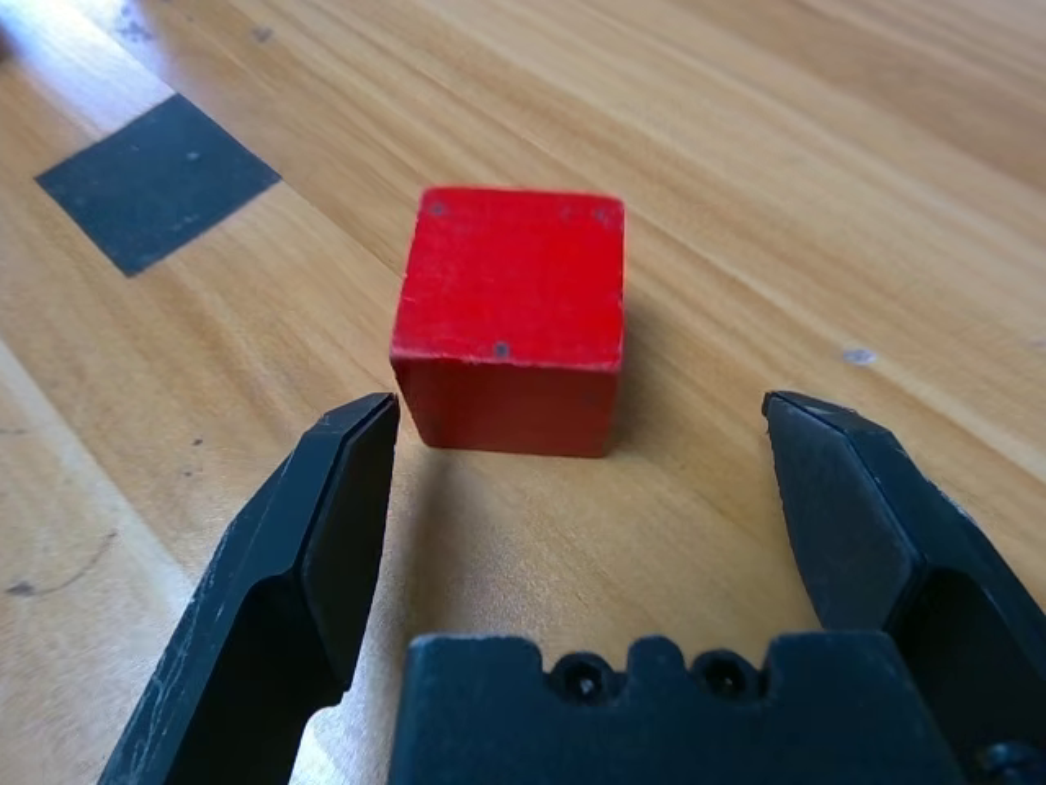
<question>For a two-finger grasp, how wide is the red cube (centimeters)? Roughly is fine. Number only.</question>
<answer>4</answer>
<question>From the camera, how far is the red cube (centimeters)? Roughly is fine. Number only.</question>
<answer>11</answer>
